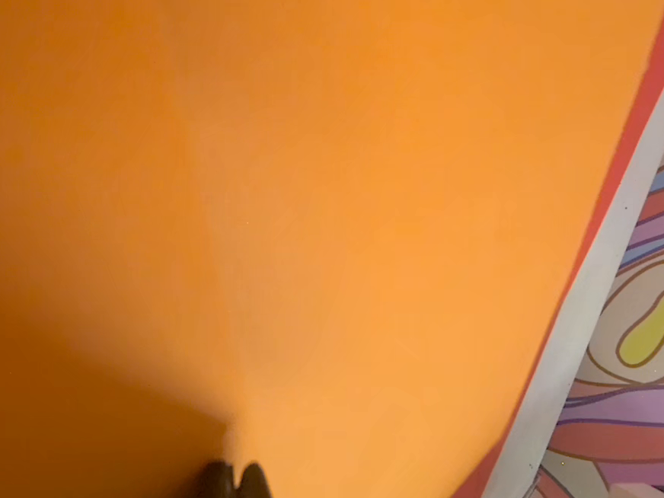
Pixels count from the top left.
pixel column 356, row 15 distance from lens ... 6.7 cm.
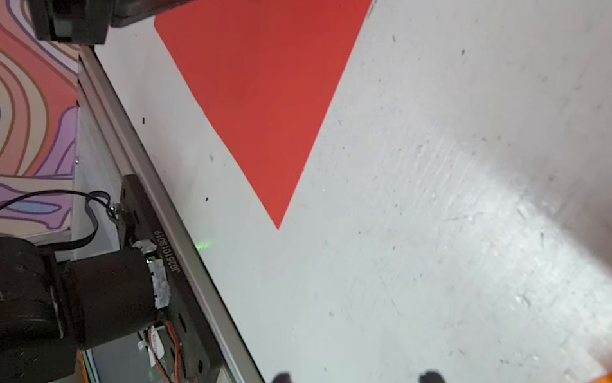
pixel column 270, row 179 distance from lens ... 24.4 cm.
